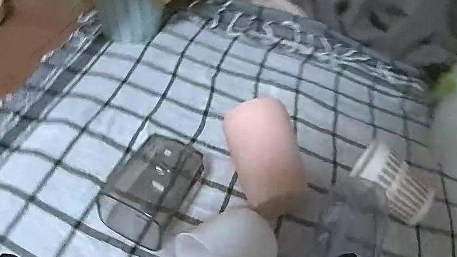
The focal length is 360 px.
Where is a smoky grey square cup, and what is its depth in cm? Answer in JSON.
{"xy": [152, 190], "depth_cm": 36.5}
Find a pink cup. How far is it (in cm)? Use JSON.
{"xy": [265, 154], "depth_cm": 33.9}
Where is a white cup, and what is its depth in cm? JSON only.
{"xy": [229, 255], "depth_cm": 26.1}
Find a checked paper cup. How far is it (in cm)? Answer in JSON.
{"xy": [395, 181], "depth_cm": 33.6}
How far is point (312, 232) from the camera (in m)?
0.350
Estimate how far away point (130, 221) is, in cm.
34.2
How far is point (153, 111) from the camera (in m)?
0.451
